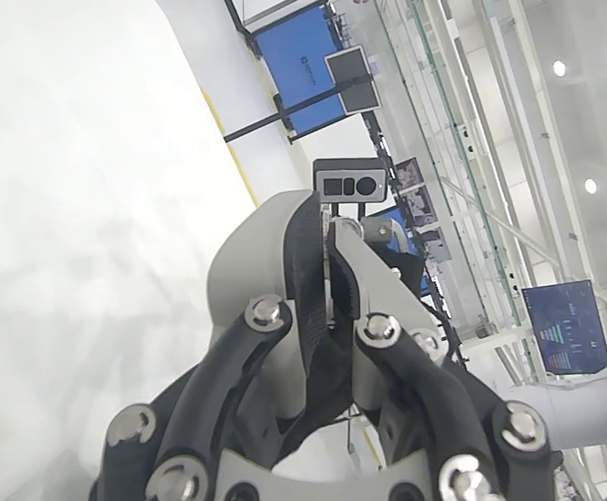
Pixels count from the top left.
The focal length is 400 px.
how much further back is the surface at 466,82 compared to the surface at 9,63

4.4 m

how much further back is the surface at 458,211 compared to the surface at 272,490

5.3 m

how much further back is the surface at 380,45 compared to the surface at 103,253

4.5 m

